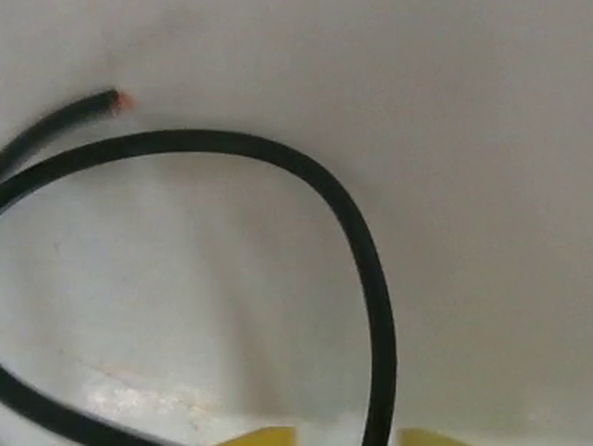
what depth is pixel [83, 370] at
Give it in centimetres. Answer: That's 11 centimetres.
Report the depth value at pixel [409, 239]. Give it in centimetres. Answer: Roughly 9 centimetres.
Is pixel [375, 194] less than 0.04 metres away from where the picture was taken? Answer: No
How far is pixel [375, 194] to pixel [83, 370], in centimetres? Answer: Around 6 centimetres.
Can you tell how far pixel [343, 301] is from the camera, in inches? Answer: That's 4 inches.
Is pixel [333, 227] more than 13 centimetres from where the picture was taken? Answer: No
